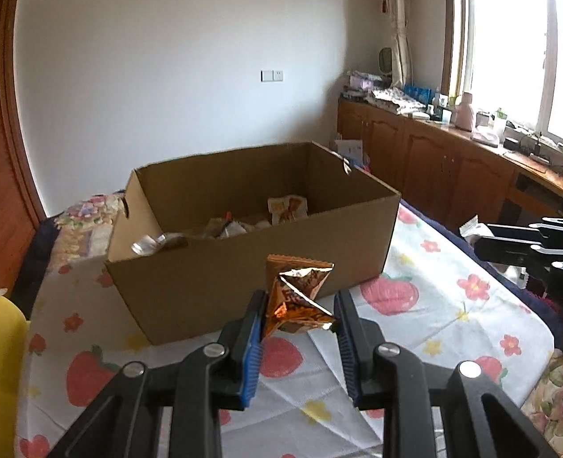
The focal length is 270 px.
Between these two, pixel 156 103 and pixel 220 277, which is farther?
pixel 156 103

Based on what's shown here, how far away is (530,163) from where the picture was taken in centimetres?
91.5

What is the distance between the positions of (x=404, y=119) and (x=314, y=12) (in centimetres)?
112.0

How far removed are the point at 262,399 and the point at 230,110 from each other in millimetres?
1970

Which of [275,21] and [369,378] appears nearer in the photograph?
[369,378]

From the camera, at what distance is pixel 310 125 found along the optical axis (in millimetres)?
2155

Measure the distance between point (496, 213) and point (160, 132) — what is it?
7.087ft

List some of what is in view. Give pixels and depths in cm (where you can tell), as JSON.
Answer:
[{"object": "cabinet", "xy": [439, 160], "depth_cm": 135.6}, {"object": "window", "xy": [550, 53]}, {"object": "bed", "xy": [430, 315], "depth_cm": 28.9}, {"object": "foil snack packet", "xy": [297, 302], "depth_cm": 11.3}]

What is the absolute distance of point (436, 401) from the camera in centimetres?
6.3

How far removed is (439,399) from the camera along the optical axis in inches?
2.46

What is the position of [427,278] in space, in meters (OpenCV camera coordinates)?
(0.207, 0.071, 0.345)

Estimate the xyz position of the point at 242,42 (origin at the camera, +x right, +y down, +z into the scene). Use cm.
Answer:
(-30.6, -131.4, 159.7)

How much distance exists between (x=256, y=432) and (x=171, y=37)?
202.6 cm

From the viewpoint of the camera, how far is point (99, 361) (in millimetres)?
235

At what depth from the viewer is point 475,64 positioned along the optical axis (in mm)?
1311

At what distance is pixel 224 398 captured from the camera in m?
0.068

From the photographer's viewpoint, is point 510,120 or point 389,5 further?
point 389,5

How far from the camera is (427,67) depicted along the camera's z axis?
1557 millimetres
